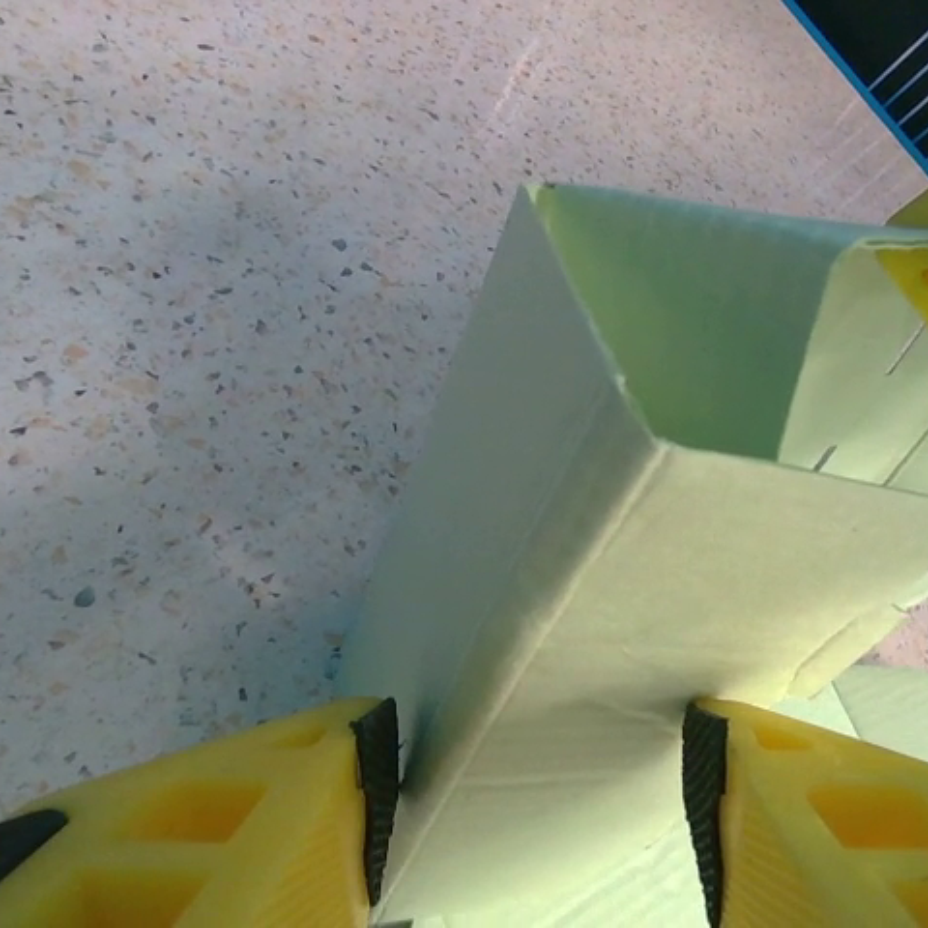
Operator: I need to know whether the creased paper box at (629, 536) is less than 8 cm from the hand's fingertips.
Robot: yes
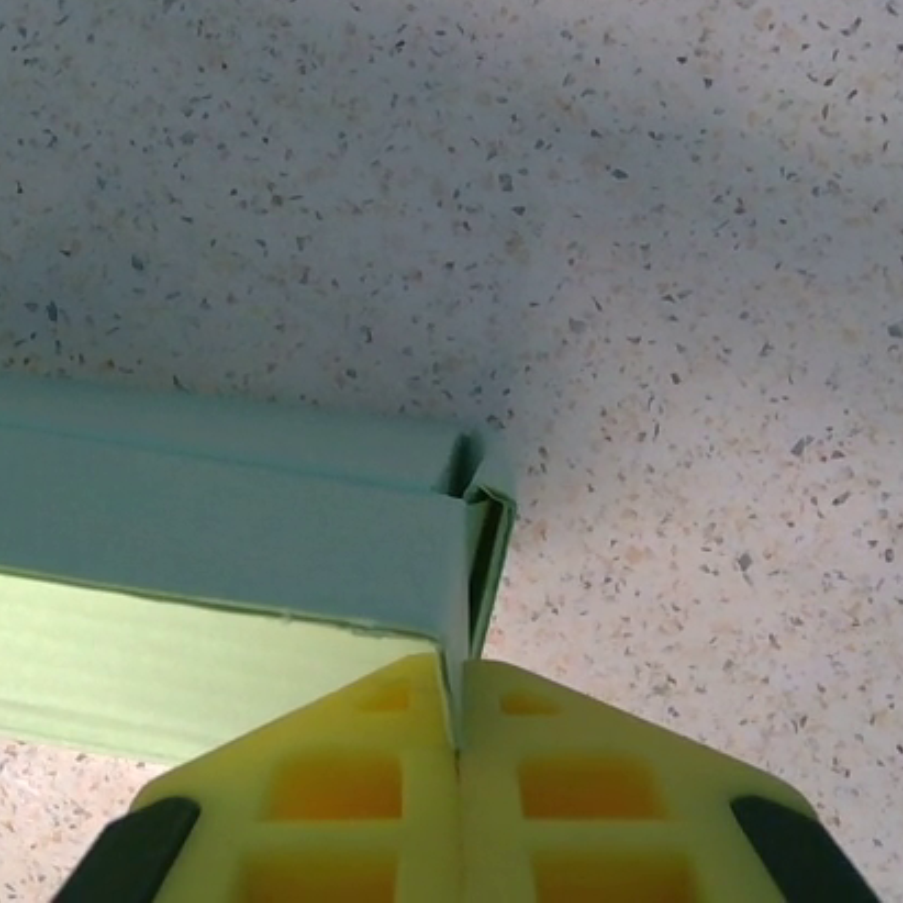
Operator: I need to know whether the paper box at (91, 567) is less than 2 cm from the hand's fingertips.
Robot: no
